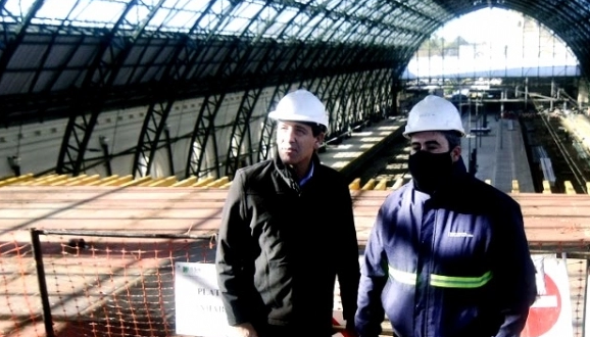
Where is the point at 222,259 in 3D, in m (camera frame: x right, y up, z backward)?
(-0.34, -0.45, -3.12)

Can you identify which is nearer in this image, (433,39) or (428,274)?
(428,274)

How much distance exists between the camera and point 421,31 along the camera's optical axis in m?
65.1

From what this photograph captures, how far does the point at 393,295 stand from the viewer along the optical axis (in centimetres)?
294

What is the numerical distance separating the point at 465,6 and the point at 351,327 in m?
64.1

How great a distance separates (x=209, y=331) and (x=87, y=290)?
236 cm

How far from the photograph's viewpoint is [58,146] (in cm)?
2513

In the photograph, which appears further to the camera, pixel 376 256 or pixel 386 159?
pixel 386 159

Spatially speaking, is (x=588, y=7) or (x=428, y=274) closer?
(x=428, y=274)

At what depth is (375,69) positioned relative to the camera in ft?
204

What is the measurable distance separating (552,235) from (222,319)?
3.68 meters

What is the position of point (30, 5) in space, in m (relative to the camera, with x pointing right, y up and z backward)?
(-6.67, 4.13, -17.88)

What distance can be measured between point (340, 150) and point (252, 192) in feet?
136

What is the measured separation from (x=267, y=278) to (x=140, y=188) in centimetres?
734

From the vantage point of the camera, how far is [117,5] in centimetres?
2229

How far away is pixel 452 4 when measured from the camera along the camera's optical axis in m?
57.1

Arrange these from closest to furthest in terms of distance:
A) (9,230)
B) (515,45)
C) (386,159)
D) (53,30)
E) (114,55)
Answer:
(9,230) < (53,30) < (114,55) < (386,159) < (515,45)

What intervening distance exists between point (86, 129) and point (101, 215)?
57.4 ft

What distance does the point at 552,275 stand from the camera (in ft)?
11.9

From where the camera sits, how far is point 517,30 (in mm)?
68495

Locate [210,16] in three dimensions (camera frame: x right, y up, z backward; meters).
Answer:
(-3.31, 6.18, -27.43)

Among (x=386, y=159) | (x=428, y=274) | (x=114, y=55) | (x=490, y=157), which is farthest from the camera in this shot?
(x=386, y=159)

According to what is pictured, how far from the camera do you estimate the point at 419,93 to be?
6984 centimetres
